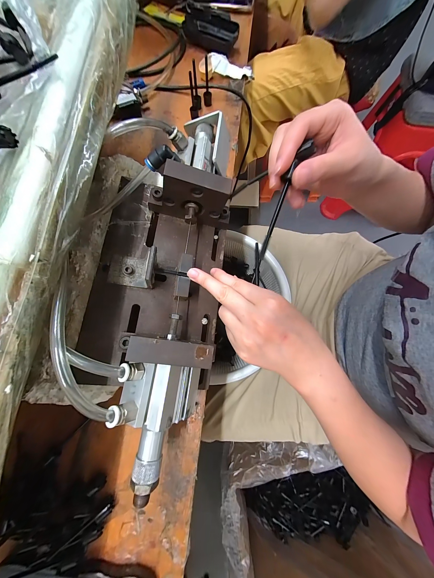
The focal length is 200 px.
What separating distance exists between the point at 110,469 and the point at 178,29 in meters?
0.771

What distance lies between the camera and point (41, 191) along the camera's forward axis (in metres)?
0.143

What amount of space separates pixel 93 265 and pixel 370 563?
931 millimetres

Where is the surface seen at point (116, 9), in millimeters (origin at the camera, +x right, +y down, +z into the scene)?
(-106, -295, 206)

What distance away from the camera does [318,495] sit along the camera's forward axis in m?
0.577

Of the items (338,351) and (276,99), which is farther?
(276,99)

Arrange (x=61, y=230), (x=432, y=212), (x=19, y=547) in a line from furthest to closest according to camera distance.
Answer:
1. (x=432, y=212)
2. (x=19, y=547)
3. (x=61, y=230)

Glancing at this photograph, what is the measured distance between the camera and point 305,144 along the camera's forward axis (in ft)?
0.549

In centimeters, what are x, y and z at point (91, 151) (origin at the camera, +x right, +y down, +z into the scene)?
(-11.0, -12.1, 17.3)

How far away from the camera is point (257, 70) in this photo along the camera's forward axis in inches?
18.94

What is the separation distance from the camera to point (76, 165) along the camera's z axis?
162mm

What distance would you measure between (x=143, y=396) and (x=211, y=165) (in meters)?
0.247

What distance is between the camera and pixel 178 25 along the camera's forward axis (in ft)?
1.327

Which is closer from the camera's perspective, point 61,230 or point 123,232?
point 61,230

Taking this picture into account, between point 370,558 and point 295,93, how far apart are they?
4.099ft

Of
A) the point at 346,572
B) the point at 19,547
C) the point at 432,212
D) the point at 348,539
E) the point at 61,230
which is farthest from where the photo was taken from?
the point at 348,539

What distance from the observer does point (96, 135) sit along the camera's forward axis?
17.7 centimetres

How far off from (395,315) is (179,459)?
0.980 feet

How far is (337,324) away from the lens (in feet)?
1.130

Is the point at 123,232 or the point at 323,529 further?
the point at 323,529

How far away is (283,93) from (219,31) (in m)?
0.224

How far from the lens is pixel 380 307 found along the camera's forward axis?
0.914 ft

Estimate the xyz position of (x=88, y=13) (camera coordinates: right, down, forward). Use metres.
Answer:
(-0.123, -0.263, 0.187)
